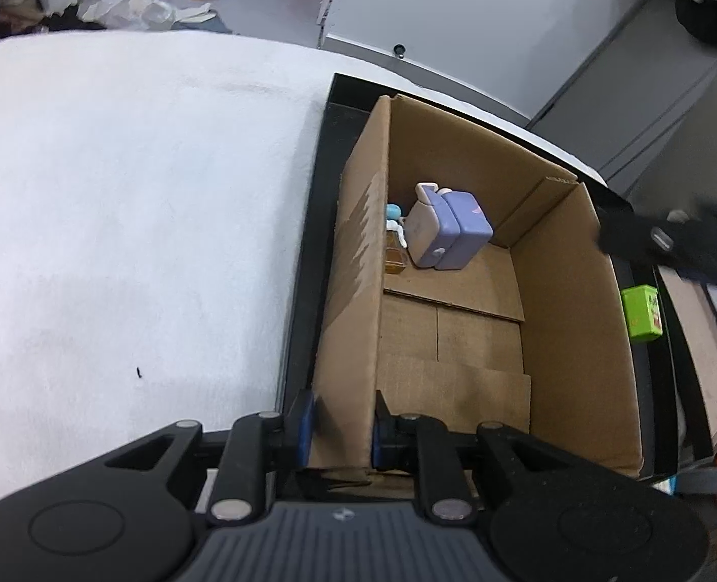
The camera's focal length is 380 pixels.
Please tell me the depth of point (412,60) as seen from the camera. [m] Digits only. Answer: 1.220
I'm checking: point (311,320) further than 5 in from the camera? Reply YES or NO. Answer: YES
